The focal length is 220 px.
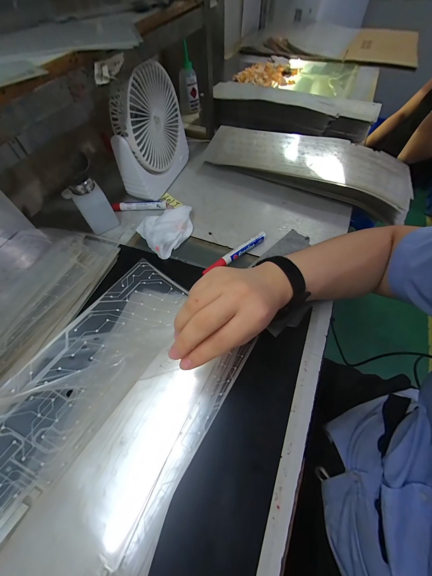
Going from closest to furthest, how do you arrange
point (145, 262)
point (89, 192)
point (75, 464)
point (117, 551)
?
point (117, 551) < point (75, 464) < point (145, 262) < point (89, 192)

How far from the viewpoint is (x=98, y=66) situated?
0.271m

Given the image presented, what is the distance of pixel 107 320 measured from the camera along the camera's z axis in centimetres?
30.5

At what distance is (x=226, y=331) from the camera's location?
0.191 meters

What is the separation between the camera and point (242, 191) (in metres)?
0.501

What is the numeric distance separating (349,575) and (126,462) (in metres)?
0.368

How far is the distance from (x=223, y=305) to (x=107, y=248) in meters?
0.315

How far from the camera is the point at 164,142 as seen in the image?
0.458m

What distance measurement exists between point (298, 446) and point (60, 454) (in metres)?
0.269

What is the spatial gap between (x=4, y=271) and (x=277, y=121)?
0.678 metres

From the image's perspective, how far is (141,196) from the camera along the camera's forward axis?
1.566 ft

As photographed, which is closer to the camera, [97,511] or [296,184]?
[97,511]

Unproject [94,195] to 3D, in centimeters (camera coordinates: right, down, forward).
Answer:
(-21.8, -16.6, 40.4)

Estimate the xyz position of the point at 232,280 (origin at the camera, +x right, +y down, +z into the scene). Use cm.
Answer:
(1.5, -0.7, 20.8)

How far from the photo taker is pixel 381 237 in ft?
1.040

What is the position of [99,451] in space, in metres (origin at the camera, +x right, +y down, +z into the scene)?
(-0.134, 0.187, 0.257)

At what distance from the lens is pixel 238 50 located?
3.613 ft

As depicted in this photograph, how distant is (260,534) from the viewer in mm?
214

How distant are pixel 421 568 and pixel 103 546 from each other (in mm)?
335

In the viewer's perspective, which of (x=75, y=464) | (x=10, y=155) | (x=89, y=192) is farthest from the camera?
(x=10, y=155)

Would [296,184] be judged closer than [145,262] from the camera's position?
No

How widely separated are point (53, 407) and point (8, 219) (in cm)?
31.9

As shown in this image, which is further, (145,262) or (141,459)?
(145,262)
